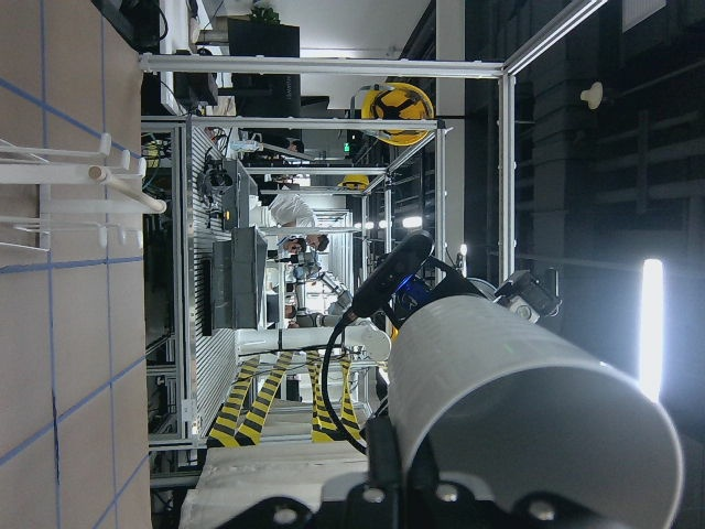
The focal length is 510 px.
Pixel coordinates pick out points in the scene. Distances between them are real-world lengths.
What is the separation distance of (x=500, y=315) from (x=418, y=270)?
0.716 feet

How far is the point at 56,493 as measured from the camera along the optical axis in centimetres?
77.7

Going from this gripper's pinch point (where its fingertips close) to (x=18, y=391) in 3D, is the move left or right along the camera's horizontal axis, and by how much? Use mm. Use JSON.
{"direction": "left", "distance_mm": 462}

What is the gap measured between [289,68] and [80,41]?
0.470m

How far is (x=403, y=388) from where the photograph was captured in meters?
0.167

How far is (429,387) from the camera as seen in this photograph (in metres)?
0.149

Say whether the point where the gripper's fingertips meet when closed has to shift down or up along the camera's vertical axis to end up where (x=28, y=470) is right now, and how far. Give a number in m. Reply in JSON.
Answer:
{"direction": "down", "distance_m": 0.223}

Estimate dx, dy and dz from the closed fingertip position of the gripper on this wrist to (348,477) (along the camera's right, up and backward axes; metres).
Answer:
(-0.014, 0.005, 0.034)

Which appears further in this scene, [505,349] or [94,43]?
[94,43]

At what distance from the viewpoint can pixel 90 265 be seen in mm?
923

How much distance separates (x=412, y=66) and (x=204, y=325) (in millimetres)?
1235

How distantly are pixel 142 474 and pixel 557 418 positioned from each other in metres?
1.235

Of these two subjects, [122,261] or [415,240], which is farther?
[122,261]

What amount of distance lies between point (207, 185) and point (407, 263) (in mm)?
1745

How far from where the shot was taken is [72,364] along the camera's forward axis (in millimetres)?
840

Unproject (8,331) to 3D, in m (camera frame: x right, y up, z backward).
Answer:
(-0.449, -0.083, -0.658)

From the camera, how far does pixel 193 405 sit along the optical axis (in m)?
1.801

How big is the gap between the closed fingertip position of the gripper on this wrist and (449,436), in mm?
68

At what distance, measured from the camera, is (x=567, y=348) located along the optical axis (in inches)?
5.76

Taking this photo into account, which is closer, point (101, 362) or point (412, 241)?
point (412, 241)

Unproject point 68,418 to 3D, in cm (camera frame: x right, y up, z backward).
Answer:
(-46.5, -24.6, -82.6)

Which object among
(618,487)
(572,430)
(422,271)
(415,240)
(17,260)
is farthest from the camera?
(17,260)

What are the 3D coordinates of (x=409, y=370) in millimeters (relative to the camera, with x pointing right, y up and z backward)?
(18, -36, -174)

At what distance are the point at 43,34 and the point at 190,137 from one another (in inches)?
41.99

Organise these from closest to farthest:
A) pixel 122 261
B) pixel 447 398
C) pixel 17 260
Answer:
pixel 447 398, pixel 17 260, pixel 122 261

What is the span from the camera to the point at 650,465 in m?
0.153

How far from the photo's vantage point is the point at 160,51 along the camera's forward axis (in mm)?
1422
